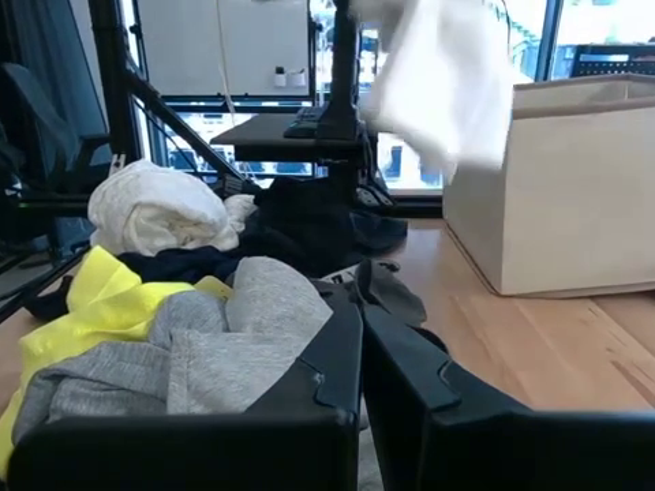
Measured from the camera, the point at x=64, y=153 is 238 cm away.
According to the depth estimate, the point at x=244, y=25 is 341 cm from the camera.
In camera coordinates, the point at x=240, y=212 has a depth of 63 cm.
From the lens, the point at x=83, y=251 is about 63 cm away.
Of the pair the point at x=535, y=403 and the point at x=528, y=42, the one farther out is the point at x=528, y=42.
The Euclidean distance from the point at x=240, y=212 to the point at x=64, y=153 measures 222 cm.
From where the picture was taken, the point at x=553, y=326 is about 44 cm away.
